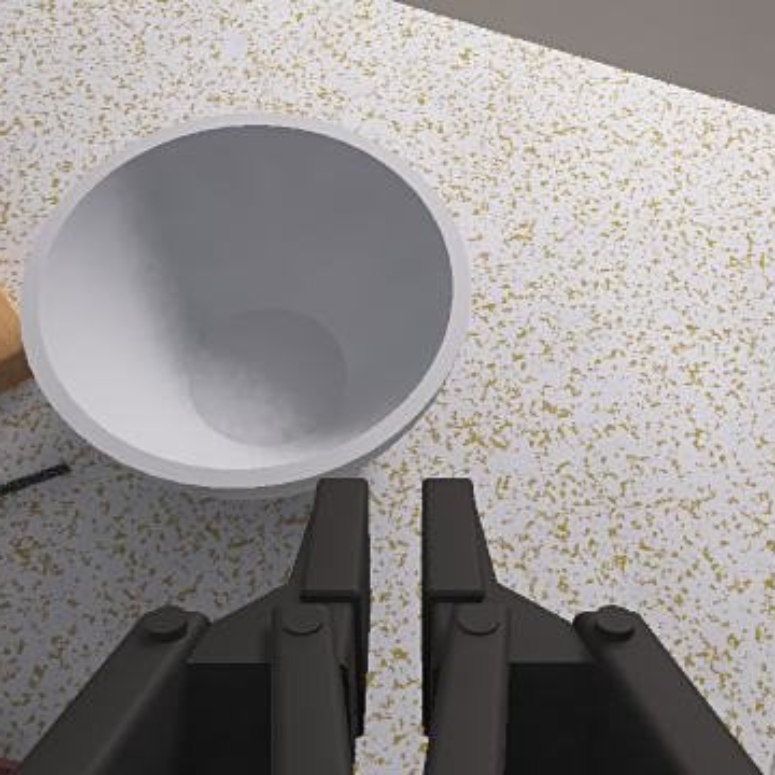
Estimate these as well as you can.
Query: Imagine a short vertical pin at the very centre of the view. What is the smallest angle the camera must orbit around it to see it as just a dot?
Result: 28 deg
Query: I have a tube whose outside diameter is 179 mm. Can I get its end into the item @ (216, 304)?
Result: no
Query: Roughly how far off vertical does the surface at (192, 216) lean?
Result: 29 deg
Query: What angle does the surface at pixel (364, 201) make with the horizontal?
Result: 69 deg
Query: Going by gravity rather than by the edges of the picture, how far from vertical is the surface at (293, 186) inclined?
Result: 24 deg
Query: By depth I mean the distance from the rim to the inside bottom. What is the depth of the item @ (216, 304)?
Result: 41 mm
